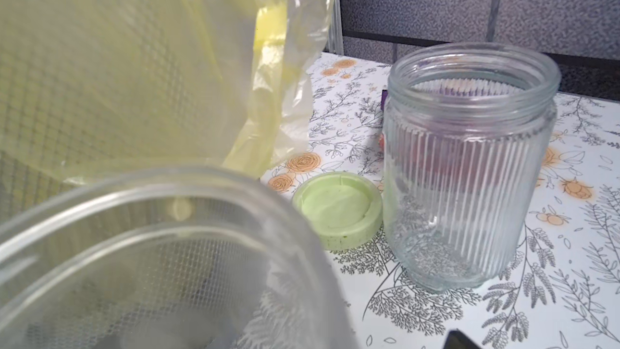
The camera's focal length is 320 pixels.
Give an estimate of the overall length of the ribbed jar near (466,175). (Unit: inches)
Answer: 5.4 in.
Can the hand, opened 1.6 in, get around the green lid near (339,215)?
Answer: Nope.
Which one is deeper in the image, the ribbed jar near (466,175) or the green lid near (339,215)?
Answer: The green lid.
